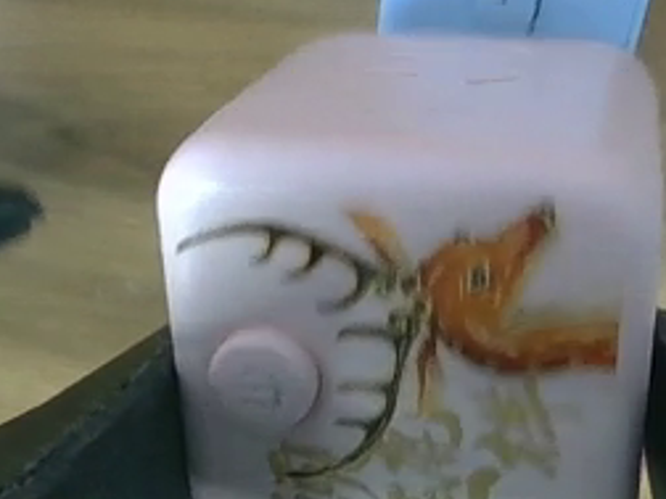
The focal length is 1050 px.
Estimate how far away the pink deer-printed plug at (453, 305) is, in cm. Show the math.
True size ≈ 5.3 cm
Edges: (168, 293), (654, 314)
Apparent size = √((654 − 168)² + (314 − 293)²) = 486 px
Distance from the camera = focal length × true size / apparent size = 1050 × 5.3 / 486 = 11.5 cm
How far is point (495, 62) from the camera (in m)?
0.140
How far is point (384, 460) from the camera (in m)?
0.123
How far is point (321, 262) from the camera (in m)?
0.112
